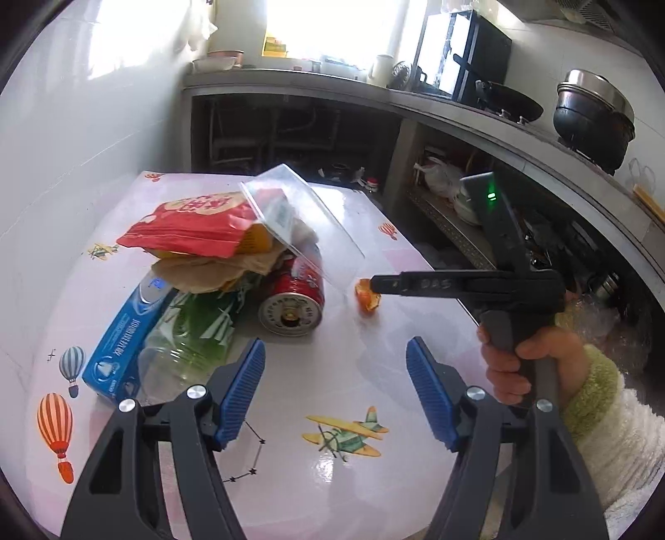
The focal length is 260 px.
the red snack bag @ (191,229) camera distance (m): 0.182
measured depth of the red can @ (293,301) (m): 0.221
camera depth of the spot at (367,376) (m): 0.233
far object the spot at (192,165) vs the spot at (355,452): spot at (192,165)
